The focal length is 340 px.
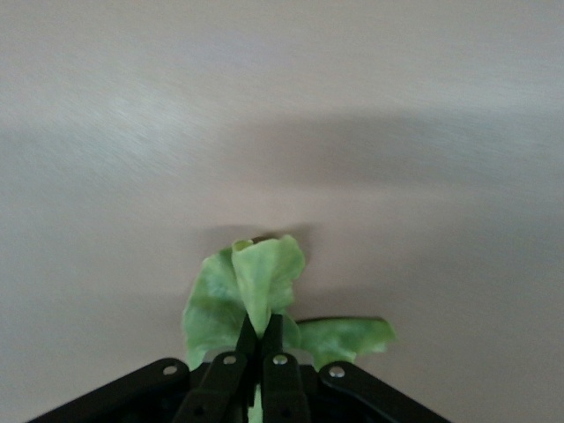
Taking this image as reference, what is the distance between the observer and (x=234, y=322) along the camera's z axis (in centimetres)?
15.6

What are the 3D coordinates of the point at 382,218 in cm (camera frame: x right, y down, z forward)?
(4.5, 0.2, 15.8)

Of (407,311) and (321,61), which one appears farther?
(407,311)

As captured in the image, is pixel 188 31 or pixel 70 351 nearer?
pixel 188 31

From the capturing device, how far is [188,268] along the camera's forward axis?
163 millimetres

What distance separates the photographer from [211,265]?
15.4 centimetres

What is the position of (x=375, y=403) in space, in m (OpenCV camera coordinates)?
(0.026, 0.053, 0.095)

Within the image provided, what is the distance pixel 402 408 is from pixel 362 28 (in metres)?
0.14

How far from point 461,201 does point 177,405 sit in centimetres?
14.2

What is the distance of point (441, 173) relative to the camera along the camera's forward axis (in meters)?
0.15

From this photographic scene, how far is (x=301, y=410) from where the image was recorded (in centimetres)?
8.7

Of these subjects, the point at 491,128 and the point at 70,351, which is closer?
the point at 491,128

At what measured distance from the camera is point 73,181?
155 millimetres

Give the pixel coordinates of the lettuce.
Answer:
(264, 274)

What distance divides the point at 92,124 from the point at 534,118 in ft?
0.64

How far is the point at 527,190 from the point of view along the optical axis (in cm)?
15.5

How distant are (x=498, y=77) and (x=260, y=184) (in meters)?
0.11

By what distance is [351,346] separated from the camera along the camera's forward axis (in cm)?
16.5
